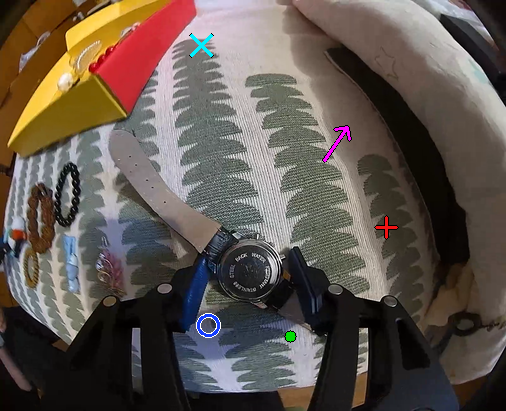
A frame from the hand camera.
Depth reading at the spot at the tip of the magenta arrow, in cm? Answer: About 14.4 centimeters.
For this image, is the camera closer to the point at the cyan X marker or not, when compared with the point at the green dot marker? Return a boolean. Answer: False
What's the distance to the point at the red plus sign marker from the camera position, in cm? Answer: About 12.3 centimeters.
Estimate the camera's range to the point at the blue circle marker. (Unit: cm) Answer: About 11.3 centimeters.
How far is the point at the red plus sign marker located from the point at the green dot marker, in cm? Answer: About 10.6 centimeters.
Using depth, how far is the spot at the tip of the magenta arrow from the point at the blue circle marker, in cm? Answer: About 18.8 centimeters.
